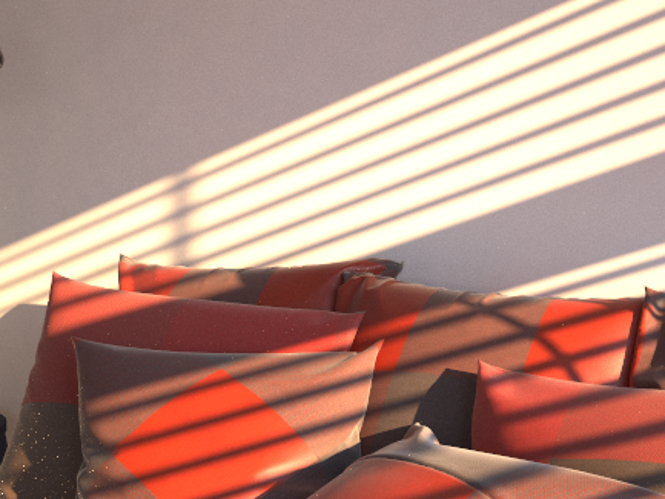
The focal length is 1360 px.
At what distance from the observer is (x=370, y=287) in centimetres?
287

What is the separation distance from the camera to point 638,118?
278 cm

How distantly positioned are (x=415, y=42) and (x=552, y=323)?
772 mm

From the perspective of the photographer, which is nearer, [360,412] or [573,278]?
[360,412]

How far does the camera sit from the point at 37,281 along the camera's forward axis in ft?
12.4

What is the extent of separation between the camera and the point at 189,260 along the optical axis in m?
3.46

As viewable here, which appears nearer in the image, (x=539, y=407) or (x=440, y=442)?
(x=539, y=407)

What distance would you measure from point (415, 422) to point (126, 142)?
52.8 inches

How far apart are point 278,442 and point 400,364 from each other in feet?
1.08

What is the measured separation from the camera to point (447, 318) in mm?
2706

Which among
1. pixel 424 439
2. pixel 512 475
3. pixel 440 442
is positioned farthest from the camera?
pixel 440 442

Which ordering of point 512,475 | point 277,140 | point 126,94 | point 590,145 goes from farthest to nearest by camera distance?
point 126,94 > point 277,140 > point 590,145 > point 512,475

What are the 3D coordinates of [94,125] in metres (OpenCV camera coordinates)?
(-0.64, -0.33, 3.61)

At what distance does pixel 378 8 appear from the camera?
122 inches

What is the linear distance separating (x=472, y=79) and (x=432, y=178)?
24 cm

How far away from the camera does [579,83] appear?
2842mm

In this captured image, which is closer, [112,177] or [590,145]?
[590,145]

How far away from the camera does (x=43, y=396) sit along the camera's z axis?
111 inches

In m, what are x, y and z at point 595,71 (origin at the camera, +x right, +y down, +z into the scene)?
(0.53, -0.36, 2.82)

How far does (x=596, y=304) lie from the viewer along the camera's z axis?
8.64ft

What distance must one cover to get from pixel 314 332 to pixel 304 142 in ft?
2.08

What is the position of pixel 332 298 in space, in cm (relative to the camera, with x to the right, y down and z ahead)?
(0, 11, 296)

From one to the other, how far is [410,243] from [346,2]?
57 cm
